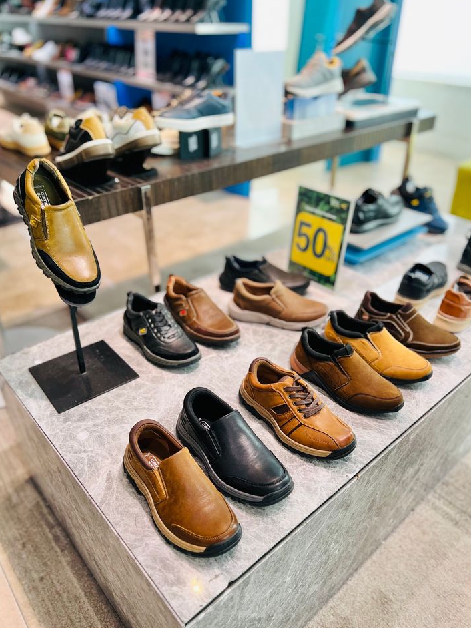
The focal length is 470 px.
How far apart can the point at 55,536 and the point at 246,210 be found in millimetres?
2701

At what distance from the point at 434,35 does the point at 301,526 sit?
15.8ft

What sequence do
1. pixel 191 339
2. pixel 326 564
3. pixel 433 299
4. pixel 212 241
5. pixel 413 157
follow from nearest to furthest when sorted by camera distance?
pixel 326 564, pixel 191 339, pixel 433 299, pixel 212 241, pixel 413 157

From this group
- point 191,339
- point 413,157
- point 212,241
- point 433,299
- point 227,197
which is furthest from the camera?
point 413,157

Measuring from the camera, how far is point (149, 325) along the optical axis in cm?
132

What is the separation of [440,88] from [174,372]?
4489 mm

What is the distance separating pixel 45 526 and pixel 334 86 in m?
2.05

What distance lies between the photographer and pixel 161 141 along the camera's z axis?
164cm

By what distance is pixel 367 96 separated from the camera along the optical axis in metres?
2.72

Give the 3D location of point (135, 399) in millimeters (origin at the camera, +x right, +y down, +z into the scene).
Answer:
(-252, 216, 1198)

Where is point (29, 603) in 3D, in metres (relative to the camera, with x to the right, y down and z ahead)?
(-0.49, 0.69, 1.14)

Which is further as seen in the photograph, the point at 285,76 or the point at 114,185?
the point at 285,76

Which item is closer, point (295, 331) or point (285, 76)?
point (295, 331)

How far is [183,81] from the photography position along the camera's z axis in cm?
341

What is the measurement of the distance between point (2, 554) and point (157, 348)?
67cm

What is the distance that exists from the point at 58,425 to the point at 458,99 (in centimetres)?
472

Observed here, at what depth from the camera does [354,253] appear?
1905 mm

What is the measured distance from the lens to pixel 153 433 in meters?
1.00

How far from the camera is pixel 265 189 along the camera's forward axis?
3954 millimetres

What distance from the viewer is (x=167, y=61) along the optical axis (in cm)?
372

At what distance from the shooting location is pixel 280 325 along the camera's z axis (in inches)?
57.7

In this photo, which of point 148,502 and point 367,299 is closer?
point 148,502

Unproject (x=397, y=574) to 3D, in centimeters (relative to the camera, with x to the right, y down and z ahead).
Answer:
(41, 66, 121)
